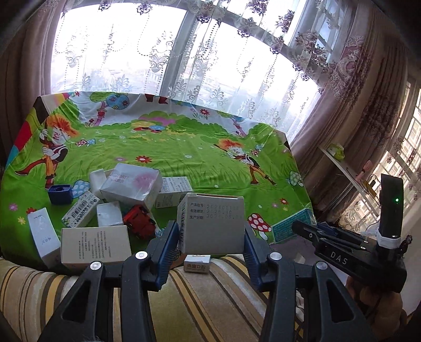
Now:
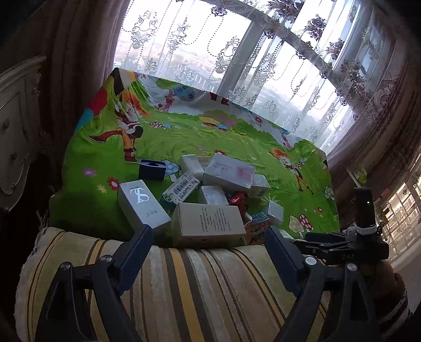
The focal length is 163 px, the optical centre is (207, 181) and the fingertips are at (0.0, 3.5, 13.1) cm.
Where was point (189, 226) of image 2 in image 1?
[68, 254]
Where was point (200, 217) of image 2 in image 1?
[78, 243]
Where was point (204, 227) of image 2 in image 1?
[81, 254]
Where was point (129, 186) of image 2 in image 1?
[34, 216]
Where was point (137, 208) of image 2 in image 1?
[35, 237]
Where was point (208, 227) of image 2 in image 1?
[85, 254]
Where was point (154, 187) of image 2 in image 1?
[60, 213]
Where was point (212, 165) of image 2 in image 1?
[110, 178]
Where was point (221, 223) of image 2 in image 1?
[100, 248]
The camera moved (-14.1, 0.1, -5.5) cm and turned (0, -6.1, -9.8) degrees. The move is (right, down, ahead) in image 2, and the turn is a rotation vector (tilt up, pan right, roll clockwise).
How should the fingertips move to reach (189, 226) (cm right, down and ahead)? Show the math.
Same point in image 1: (68, 254)
Lens distortion: too large to triangulate
Depth ≈ 19.7 cm
Right of the camera ≈ -2.3 cm
Down from the camera ≈ 5.6 cm
Offset = (right, down, depth) - fingertips = (-2.3, 5.6, 19.7) - (0.0, 3.5, 13.1) = (-2.3, 2.1, 6.6) cm
Between the fingers? no
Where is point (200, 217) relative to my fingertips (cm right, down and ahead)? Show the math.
Same point in image 1: (78, 243)
Lens distortion: too large to triangulate
Depth ≈ 21.2 cm
Right of the camera = (x - centre x) × depth / focal length = (200 - 207) × 21.2 / 163 = -0.9 cm
Down from the camera = (y - centre y) × depth / focal length = (217 - 181) × 21.2 / 163 = 4.7 cm
Offset = (right, down, depth) - fingertips = (-0.9, 4.7, 21.2) - (0.0, 3.5, 13.1) = (-0.9, 1.2, 8.1) cm
Between the fingers? no
